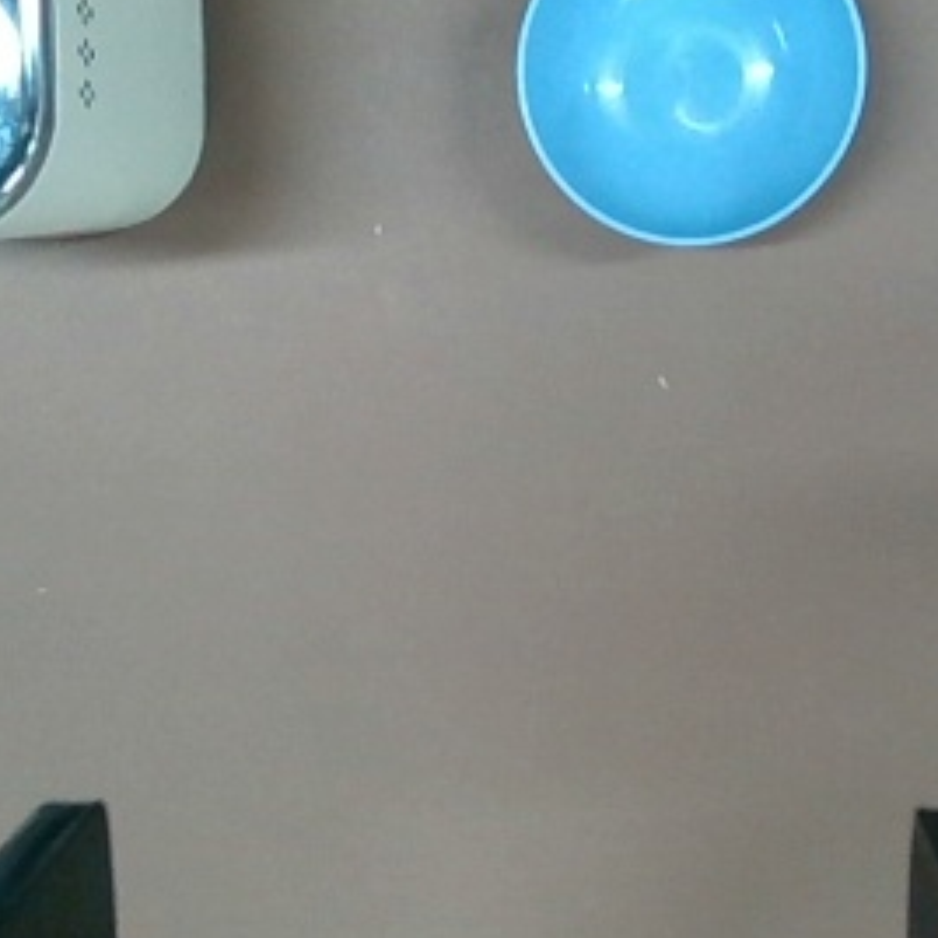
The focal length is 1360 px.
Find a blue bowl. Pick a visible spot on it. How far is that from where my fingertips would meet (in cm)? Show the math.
Where the fingertips would meet: at (510, 892), depth ≈ 16.4 cm
Blue bowl: at (691, 57), depth ≈ 55.8 cm
Forward = object depth - fingertip depth = 55.8 - 16.4 = 39.4 cm
Right of the fingertips ≈ 5.0 cm
Down from the fingertips ≈ -19.4 cm
Distance = sqrt(forward^2 + right^2 + down^2) = sqrt(39.4^2 + 5.0^2 + (-19.4)^2) = 44.2 cm
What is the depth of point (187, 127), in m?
0.544
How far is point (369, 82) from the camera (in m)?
0.579
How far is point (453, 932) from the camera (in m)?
0.625
